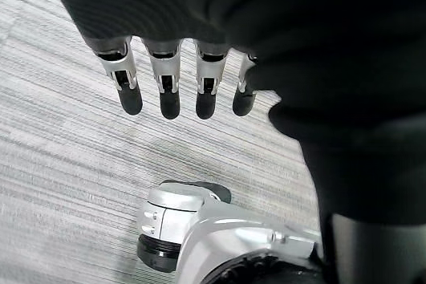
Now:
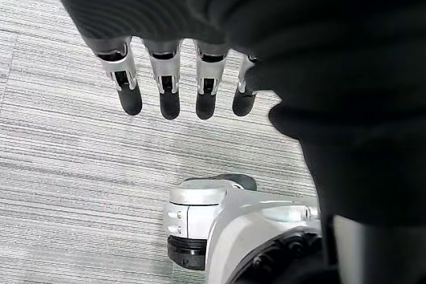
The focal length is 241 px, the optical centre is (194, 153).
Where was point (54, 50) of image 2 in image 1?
[59, 26]
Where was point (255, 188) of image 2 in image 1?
[229, 201]
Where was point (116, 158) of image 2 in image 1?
[99, 146]
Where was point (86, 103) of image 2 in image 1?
[79, 86]
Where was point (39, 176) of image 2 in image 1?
[15, 149]
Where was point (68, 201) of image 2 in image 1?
[40, 180]
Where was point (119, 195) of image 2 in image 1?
[94, 184]
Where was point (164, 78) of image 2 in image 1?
on the gripper
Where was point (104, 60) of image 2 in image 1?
on the gripper
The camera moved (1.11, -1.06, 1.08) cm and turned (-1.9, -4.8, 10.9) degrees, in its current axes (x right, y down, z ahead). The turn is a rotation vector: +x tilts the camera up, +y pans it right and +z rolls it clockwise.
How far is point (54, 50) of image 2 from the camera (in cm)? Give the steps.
Same point in image 1: (59, 26)
Lens distortion: small
Without the rotation = (59, 26) rotated by (1.9, 4.8, -10.9) degrees = (61, 47)
Parallax in x = 61 - 54 = 7 px, too small to triangulate
Depth by eye ≈ 60.2 cm
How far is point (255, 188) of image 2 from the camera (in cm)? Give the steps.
Same point in image 1: (229, 201)
Lens distortion: small
Without the rotation = (229, 201) rotated by (1.9, 4.8, -10.9) degrees = (257, 184)
Parallax in y = 184 - 188 = -4 px, too small to triangulate
Depth by eye ≈ 62.2 cm
